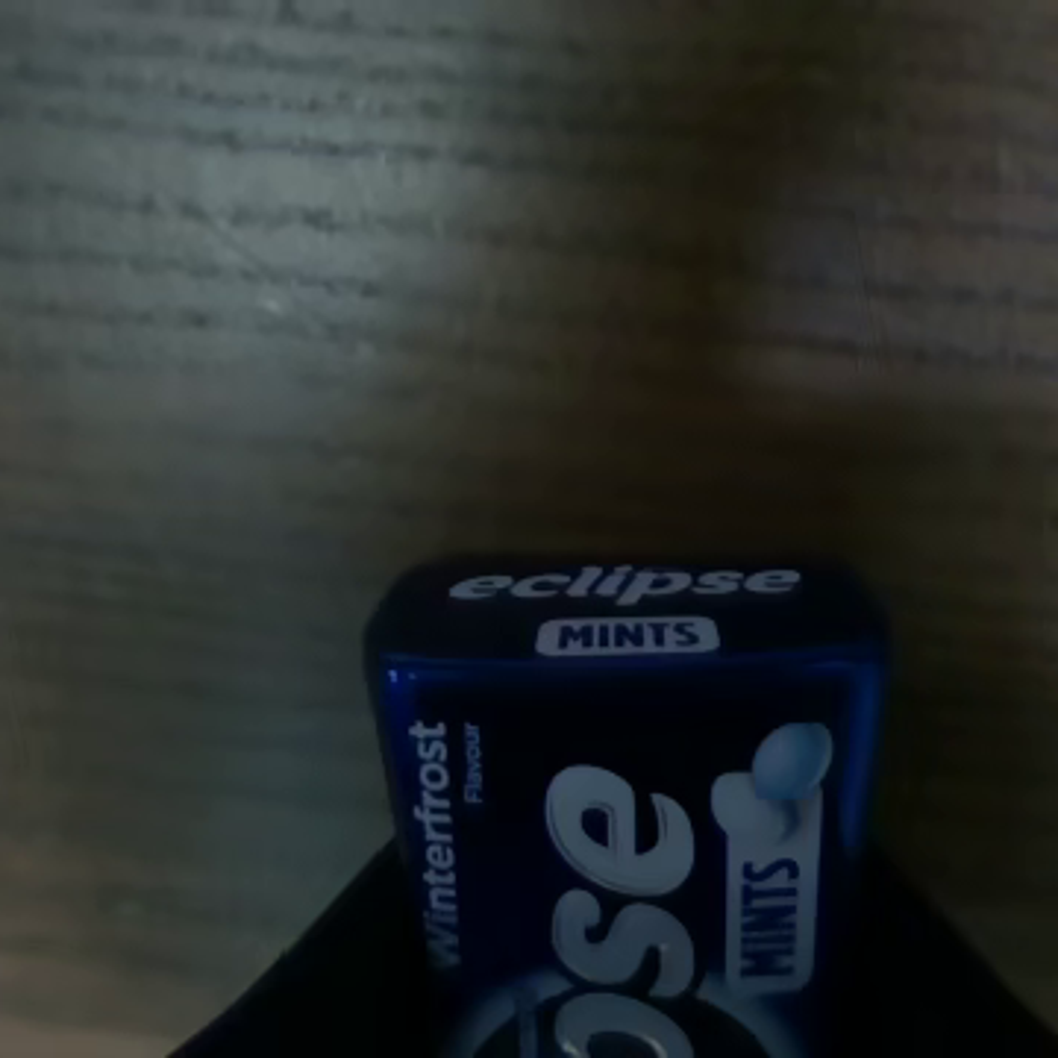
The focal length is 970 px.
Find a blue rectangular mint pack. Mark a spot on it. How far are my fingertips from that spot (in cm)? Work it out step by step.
Where the fingertips would meet: pixel (659, 834), depth ≈ 9.9 cm
Blue rectangular mint pack: pixel (633, 706), depth ≈ 6.4 cm
Ahead = object depth − fingertip depth = 6.4 − 9.9 = -3.5 cm
Right of the fingertips ≈ -0.2 cm
Down from the fingertips ≈ -1.9 cm
Straight-line distance = √(ahead² + right² + down²) = √((-3.5)² + (-0.2)² + (-1.9)²) = 4.0 cm
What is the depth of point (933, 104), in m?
0.078
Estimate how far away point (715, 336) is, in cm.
8.3
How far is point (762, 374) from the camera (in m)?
0.084
